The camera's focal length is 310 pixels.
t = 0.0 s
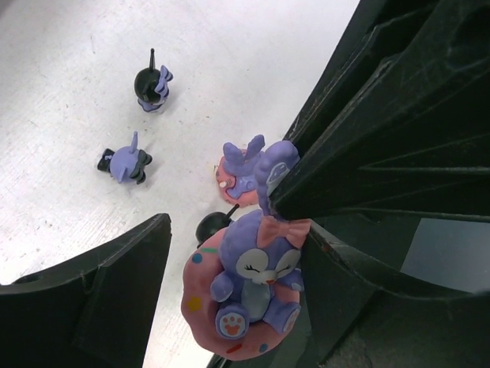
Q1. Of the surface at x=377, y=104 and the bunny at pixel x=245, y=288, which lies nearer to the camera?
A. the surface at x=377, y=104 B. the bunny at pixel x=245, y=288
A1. A. the surface at x=377, y=104

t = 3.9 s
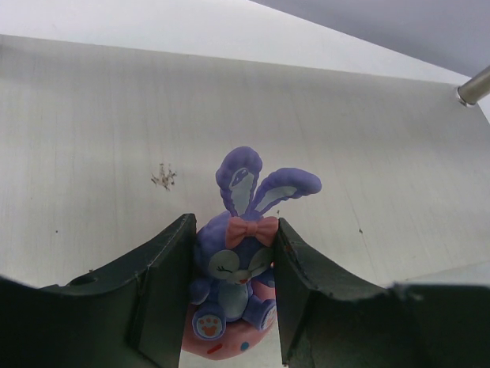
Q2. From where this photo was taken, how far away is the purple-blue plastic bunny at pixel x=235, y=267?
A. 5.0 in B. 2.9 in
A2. A. 5.0 in

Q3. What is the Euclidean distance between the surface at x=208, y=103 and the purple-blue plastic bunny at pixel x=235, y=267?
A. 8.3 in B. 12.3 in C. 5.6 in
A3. C. 5.6 in

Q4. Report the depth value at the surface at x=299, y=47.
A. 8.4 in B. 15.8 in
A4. B. 15.8 in

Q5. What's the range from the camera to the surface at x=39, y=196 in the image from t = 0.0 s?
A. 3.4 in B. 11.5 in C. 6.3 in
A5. B. 11.5 in

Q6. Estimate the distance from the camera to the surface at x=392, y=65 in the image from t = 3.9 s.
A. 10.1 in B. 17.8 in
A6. B. 17.8 in

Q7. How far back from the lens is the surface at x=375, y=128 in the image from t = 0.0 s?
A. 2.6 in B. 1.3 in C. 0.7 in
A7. A. 2.6 in

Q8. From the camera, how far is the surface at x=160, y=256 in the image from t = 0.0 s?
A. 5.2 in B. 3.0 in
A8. A. 5.2 in

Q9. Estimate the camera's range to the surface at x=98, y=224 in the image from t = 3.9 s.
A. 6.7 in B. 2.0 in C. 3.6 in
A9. A. 6.7 in

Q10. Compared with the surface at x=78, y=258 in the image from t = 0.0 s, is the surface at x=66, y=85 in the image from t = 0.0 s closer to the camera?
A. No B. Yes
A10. A. No

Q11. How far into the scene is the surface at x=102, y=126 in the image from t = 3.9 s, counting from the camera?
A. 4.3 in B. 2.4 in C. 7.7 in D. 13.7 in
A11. C. 7.7 in

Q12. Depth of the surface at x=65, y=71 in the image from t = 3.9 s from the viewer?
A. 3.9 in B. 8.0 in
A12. B. 8.0 in

